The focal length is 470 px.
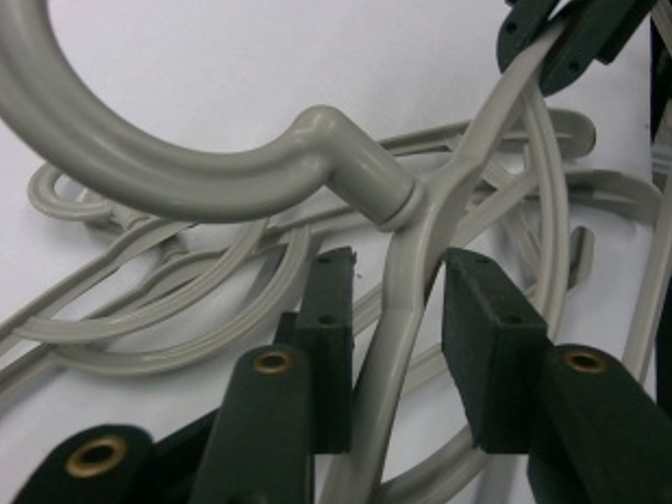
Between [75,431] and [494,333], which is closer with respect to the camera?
[494,333]

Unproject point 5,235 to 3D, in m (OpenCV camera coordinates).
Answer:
(-0.167, -0.008, 0.246)

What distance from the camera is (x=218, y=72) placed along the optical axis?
322 millimetres

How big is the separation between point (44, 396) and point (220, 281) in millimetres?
83

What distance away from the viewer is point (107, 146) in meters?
0.062

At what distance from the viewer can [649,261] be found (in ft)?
0.715

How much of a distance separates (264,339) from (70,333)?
7.7cm

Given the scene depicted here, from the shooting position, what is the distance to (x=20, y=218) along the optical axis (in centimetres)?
25.3

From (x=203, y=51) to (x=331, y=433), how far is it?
0.323 meters

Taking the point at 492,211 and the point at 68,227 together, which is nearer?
the point at 492,211

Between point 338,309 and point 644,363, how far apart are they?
0.171 metres

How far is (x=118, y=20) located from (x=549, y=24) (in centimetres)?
33.8

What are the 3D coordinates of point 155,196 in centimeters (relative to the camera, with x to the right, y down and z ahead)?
(-2.5, -0.8, 6.6)

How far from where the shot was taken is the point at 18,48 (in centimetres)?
5.8

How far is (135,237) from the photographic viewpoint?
0.231 m

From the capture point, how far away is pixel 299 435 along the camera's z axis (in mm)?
57

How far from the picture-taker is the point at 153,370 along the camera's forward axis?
19.4 centimetres

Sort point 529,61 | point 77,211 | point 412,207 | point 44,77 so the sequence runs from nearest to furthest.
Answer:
point 44,77 → point 412,207 → point 529,61 → point 77,211

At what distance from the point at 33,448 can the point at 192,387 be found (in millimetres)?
61

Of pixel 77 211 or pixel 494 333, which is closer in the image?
pixel 494 333

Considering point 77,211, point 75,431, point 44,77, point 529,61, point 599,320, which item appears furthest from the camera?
point 77,211

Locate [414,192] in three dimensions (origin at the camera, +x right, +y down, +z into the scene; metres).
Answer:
(0.015, -0.011, 0.090)

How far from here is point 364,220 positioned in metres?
0.238
